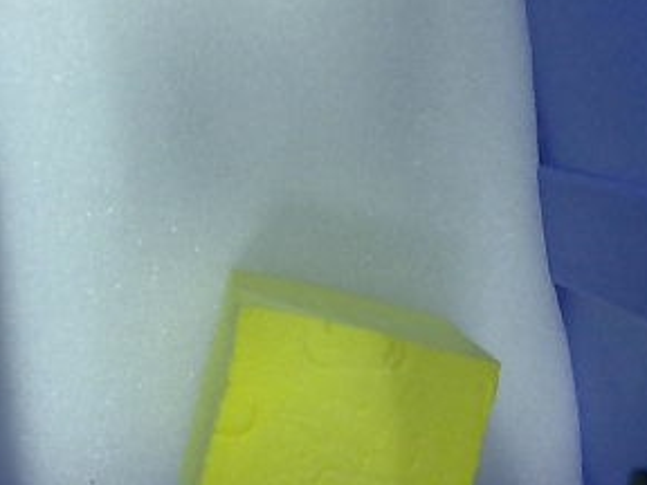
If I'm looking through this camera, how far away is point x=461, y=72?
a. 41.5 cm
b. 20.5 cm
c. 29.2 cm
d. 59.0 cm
c.

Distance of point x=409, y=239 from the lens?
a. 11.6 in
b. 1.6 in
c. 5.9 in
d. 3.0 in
a.

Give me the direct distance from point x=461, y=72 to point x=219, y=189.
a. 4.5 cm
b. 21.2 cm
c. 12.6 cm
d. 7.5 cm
d.

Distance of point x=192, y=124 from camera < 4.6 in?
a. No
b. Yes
a.

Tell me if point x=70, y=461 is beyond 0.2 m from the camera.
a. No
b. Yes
b.

